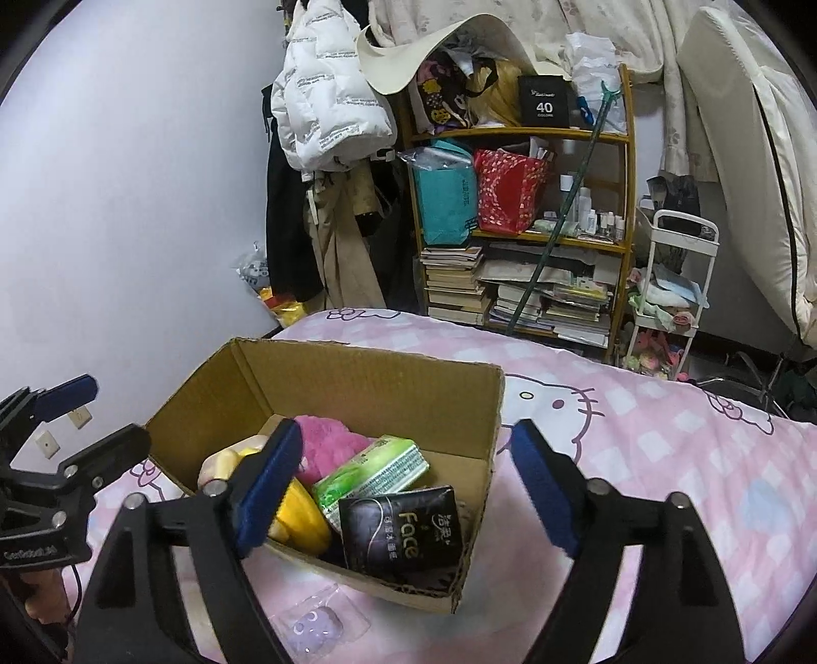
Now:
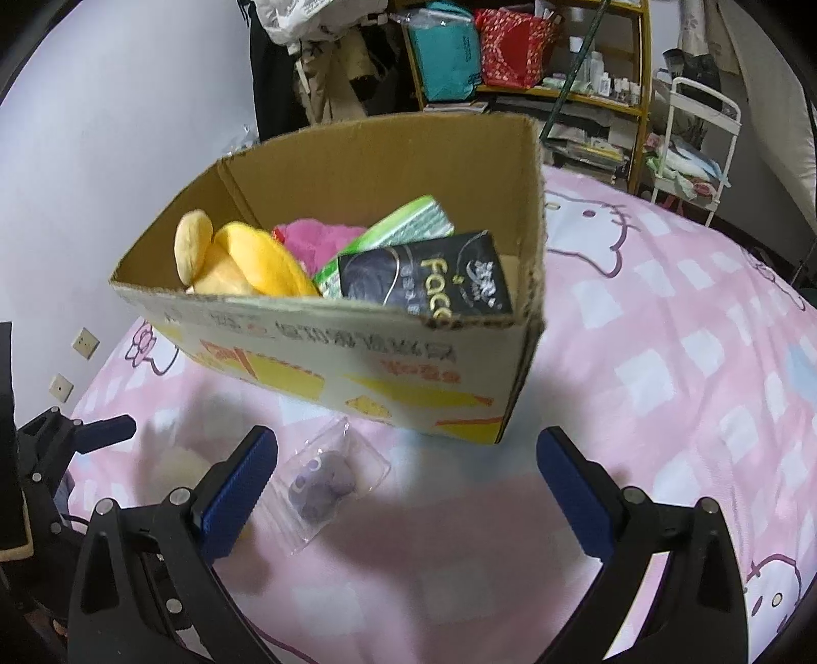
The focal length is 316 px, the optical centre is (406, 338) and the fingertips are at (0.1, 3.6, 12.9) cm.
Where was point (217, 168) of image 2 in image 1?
[231, 347]
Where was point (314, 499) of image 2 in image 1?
[310, 639]
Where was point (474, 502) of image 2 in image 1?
[435, 651]
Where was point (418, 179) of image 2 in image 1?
[405, 402]
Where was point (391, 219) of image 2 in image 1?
[380, 458]
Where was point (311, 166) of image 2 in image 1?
[315, 371]
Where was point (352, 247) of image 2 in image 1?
[348, 476]
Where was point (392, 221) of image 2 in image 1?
[381, 462]
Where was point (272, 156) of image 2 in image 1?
[281, 352]
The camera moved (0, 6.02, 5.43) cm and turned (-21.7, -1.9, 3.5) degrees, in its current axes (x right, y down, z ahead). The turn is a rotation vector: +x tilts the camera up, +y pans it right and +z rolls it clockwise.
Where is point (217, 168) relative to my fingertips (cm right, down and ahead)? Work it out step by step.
Match in image 1: (231, 347)
Lens distortion: too large to triangulate
Depth by eye ≈ 20.1 cm
Right of the camera ≈ -15.9 cm
Down from the camera ≈ -14.3 cm
From the fingertips = (right, down, depth) − fingertips = (-15.9, -14.3, 20.1) − (0.1, 3.6, 12.9) = (-16.0, -17.9, 7.2) cm
Would the fingertips close on that exact spot? no
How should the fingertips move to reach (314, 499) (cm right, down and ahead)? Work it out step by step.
Match in image 1: (310, 639)
Lens distortion: too large to triangulate
Depth by eye ≈ 15.2 cm
Right of the camera ≈ -5.0 cm
Down from the camera ≈ 8.8 cm
From the fingertips = (right, down, depth) − fingertips = (-5.0, 8.8, 15.2) − (0.1, 3.6, 12.9) = (-5.1, 5.2, 2.3) cm
Would the fingertips close on that exact spot? no
